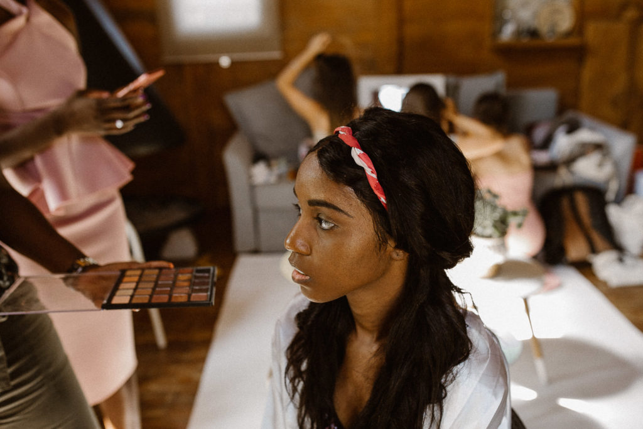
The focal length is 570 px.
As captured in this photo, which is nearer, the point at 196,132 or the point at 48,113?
the point at 48,113

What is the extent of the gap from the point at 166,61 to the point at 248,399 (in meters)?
2.65

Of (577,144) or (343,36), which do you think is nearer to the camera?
(577,144)

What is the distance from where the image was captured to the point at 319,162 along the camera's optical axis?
84 cm

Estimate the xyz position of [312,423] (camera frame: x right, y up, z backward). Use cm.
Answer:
(-2, -38, -104)

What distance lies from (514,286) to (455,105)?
6.10 ft

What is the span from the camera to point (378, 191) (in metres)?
0.80

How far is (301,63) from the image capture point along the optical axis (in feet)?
11.3

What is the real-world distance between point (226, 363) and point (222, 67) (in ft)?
7.62

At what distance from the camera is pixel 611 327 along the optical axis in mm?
2471

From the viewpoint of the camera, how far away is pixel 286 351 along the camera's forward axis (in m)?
1.08

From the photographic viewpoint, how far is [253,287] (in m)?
2.97

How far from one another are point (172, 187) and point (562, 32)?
2.91m

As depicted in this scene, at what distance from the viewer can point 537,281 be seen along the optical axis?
2.07 meters

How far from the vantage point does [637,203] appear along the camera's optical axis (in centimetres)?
301

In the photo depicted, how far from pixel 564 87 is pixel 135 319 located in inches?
126

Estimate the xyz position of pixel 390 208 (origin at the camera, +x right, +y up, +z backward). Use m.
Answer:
(0.10, 0.01, -0.81)

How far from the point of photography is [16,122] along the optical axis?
4.54 ft

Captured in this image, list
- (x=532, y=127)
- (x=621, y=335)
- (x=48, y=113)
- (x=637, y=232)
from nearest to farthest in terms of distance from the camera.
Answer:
(x=48, y=113), (x=621, y=335), (x=637, y=232), (x=532, y=127)

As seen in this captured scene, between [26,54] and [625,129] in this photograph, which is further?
[625,129]

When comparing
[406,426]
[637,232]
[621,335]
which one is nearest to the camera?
[406,426]

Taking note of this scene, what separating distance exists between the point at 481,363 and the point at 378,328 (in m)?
0.18

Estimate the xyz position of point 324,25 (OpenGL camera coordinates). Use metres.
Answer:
(0.02, 1.28, -3.89)
